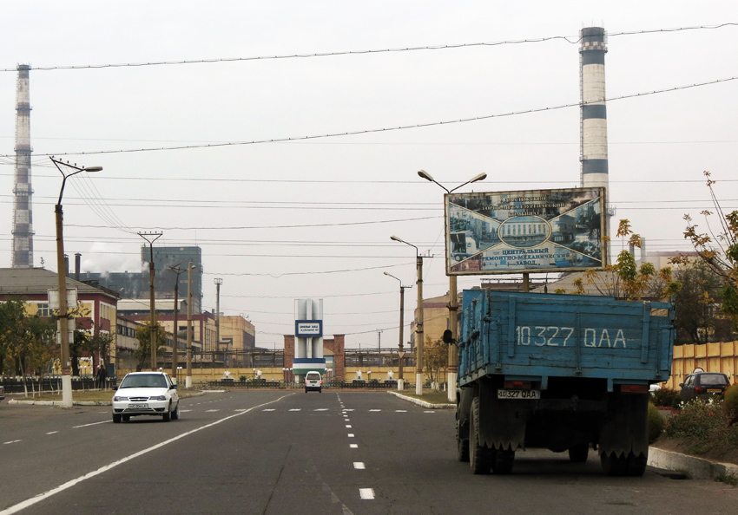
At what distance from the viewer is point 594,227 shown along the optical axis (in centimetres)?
3622

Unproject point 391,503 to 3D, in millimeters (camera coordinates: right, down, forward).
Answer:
(252, 2804, 11141)

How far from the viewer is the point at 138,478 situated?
13578mm

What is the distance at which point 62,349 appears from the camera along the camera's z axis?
139ft

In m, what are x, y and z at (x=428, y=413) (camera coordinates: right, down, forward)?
(2.33, 6.15, 38.38)

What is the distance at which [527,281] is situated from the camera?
3456 centimetres

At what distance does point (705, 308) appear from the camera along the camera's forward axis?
2557 inches

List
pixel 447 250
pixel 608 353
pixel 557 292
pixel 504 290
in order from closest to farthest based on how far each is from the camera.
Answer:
pixel 608 353
pixel 504 290
pixel 557 292
pixel 447 250

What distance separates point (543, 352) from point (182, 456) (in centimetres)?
727

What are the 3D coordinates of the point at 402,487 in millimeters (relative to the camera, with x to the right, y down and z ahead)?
(435, 3002, 12734)

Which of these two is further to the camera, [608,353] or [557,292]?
[557,292]

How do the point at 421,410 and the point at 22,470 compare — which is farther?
the point at 421,410

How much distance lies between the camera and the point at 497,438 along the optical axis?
13555 mm

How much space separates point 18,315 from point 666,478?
4944cm

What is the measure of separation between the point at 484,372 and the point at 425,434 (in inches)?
469

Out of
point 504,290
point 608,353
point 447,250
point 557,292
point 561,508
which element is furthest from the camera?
point 447,250

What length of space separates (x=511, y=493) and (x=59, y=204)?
3429cm

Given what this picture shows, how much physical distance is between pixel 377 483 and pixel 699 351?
124 feet

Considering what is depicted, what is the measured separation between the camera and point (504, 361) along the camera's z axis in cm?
1312

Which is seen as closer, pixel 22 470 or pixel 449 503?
pixel 449 503

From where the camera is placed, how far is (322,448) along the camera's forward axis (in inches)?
768

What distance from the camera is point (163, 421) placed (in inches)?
1190

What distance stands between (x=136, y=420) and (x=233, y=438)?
10816mm
